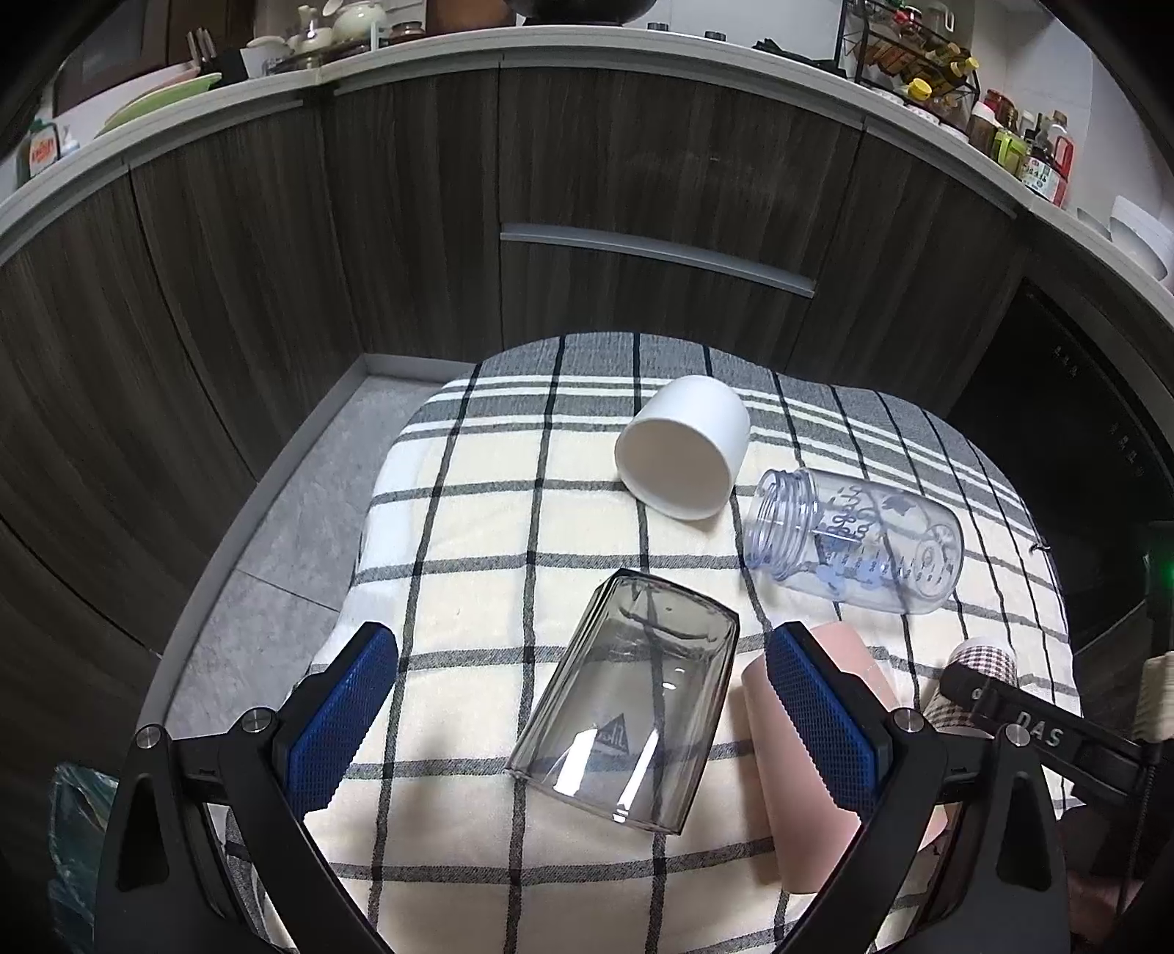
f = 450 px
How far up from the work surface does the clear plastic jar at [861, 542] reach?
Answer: 2.6 in.
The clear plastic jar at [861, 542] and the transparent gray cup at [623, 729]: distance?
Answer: 5.8 in.
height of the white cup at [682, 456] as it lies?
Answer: 2.6 in.
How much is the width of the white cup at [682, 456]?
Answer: 2.4 in.
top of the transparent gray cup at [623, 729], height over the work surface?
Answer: 2.1 in.
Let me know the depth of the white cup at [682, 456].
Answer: 9.2 in.
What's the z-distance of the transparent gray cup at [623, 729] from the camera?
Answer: 5.6 in.
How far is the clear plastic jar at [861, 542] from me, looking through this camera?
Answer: 7.6 in.
